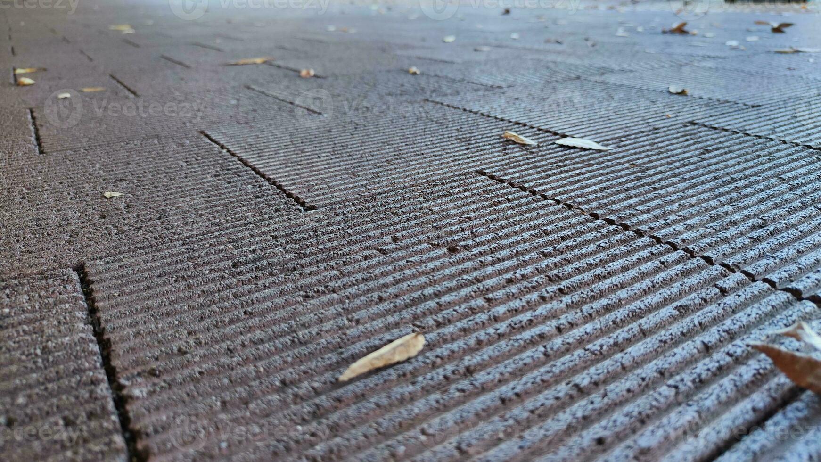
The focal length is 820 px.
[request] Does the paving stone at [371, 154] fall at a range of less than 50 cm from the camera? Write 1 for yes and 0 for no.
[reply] 0
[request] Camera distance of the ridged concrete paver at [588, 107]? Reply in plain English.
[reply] Measured from the camera, the ridged concrete paver at [588, 107] is 109 cm away.
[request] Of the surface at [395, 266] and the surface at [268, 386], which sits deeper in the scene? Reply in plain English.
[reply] Looking at the surface at [395, 266] and the surface at [268, 386], the one further back is the surface at [395, 266].
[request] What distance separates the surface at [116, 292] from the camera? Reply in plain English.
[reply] The depth of the surface at [116, 292] is 63 cm.
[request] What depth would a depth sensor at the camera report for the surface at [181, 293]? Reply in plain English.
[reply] From the lens, the surface at [181, 293] is about 63 cm away.
